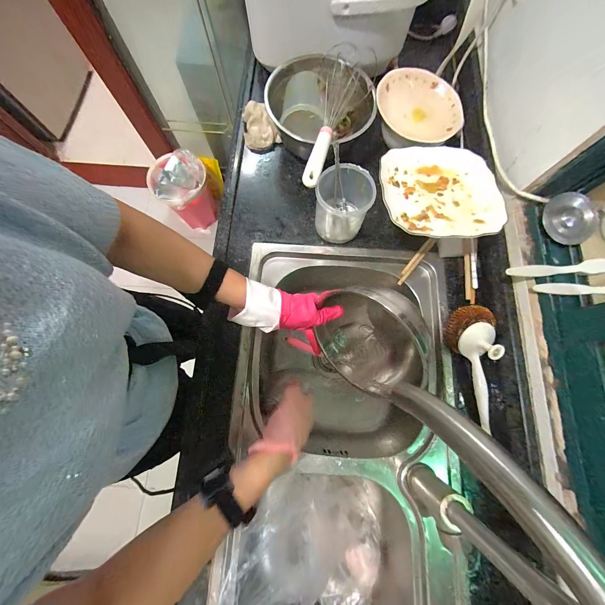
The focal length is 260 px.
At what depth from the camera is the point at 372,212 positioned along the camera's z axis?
0.508 metres

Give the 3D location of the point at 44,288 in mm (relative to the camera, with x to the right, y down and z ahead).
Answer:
(-179, -10, 179)

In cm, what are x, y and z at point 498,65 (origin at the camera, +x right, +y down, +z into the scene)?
(44.8, -54.1, 59.1)

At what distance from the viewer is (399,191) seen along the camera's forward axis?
459 mm

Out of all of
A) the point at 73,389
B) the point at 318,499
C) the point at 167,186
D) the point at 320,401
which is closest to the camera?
the point at 73,389

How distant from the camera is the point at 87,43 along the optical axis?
0.830 metres

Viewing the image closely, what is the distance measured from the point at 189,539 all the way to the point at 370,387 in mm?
308

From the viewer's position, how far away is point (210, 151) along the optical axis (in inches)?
45.52

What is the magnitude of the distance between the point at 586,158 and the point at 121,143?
60.30 inches

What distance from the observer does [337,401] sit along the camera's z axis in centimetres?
60.7

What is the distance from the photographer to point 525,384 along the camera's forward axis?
39.6 cm

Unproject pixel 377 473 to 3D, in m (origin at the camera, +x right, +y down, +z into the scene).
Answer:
(0.125, 0.286, 0.432)

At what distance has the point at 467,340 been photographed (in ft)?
1.447

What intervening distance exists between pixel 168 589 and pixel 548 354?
1.806 ft

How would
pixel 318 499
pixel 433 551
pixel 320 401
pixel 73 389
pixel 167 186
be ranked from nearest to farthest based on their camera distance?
pixel 73 389 → pixel 433 551 → pixel 318 499 → pixel 320 401 → pixel 167 186

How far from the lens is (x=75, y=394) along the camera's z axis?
191mm

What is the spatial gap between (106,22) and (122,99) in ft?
0.823

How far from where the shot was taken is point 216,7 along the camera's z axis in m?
0.819

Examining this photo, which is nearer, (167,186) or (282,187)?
(282,187)

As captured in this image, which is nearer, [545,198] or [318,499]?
[545,198]

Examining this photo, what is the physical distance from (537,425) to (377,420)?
273 millimetres

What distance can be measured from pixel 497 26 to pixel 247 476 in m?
0.937

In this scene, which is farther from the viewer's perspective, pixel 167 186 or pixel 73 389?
pixel 167 186
